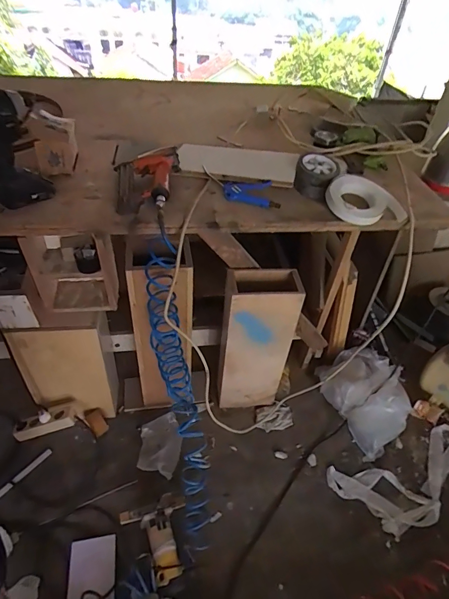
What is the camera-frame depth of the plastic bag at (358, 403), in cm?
147.9
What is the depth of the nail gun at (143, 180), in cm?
97.9
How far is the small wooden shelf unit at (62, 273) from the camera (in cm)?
102.7
